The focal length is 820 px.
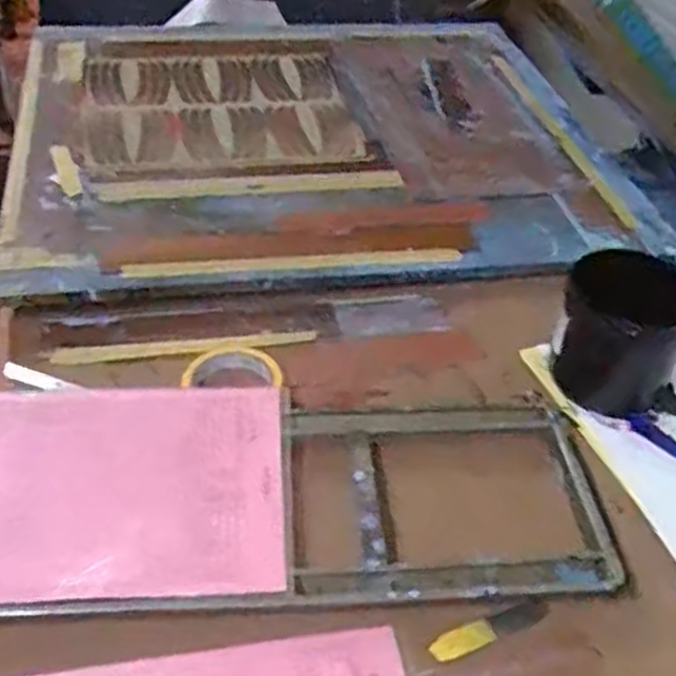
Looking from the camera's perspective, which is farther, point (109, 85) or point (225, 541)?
point (109, 85)

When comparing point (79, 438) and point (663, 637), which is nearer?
point (663, 637)

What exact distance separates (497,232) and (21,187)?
2.012 feet

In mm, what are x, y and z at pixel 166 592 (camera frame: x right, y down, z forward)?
(-131, 195, 624)

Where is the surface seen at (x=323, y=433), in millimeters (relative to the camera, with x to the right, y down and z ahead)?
(-14, 88, 753)

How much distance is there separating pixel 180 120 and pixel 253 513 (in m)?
0.745

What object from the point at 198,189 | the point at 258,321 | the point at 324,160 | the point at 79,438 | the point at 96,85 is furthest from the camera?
the point at 96,85

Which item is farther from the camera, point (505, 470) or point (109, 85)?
point (109, 85)

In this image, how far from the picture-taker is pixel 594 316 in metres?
0.844

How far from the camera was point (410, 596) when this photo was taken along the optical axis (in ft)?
2.065

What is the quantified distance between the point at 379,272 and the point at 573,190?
0.337 metres

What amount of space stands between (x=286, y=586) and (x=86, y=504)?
18.2 centimetres

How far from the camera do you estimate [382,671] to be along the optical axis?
60.3 centimetres

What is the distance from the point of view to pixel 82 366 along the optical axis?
2.746 feet

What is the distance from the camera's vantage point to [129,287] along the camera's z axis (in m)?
0.893

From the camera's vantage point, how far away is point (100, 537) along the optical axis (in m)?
0.652

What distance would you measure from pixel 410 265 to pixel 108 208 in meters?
0.364

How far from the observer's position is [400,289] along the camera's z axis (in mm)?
941

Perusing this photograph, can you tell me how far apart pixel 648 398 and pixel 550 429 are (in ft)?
0.490

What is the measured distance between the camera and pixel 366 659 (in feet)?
2.000

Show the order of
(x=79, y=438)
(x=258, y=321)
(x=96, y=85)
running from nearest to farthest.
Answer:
(x=79, y=438)
(x=258, y=321)
(x=96, y=85)

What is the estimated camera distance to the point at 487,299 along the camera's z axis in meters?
0.946

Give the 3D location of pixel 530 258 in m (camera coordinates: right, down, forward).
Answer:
(0.231, -0.096, 0.992)
